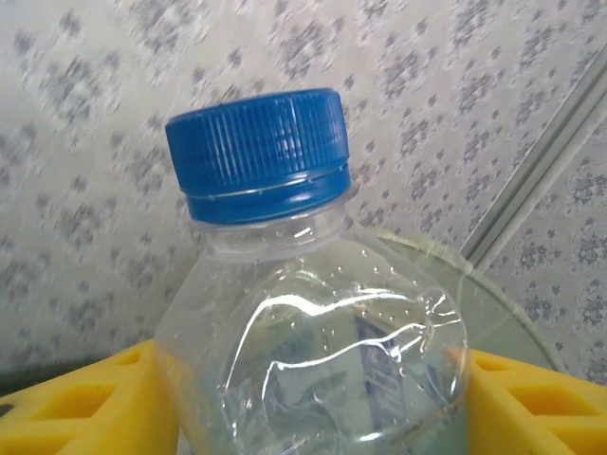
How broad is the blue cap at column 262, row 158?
2.4cm
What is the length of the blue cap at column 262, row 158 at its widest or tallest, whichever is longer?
3.9cm
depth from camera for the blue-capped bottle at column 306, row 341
7.6cm
